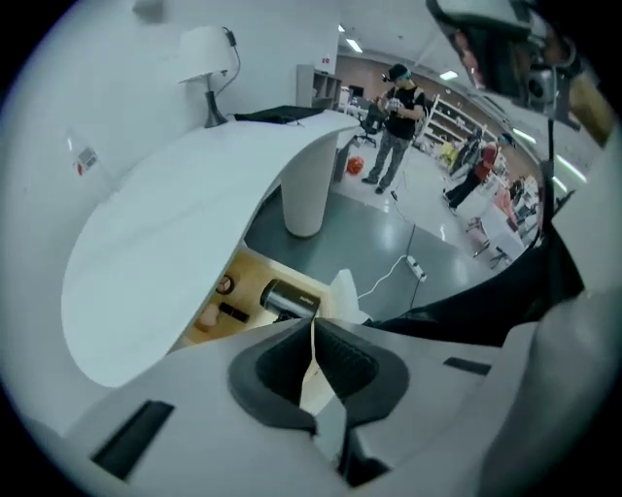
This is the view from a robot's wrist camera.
Camera distance of the hair dryer seen at (288,298) (centimeters)? Roughly is fine. Just the number. 28
Find the depth of the person seen at (397,125). (Unit: centimeters) Roughly is fine. Just the number. 116
Estimate how far from the lens the spot at pixel (440,186) is. (Unit: centimeters) Roughly is fine. Just the number. 216
please estimate depth for the drawer seen at (209,316)
(Unit: centimeters) Roughly is fine. Just the number. 28
Do you think the spot at pixel (246,182) or the spot at pixel (399,136) is closer to the camera? spot at pixel (246,182)
In this picture, how far from the camera is the spot at pixel (223,231) (centimeters)? Roughly is fine. Just the number. 15
Can you tell how far the spot at pixel (429,209) is from the camera (centimeters)? Roughly is fine. Just the number. 176
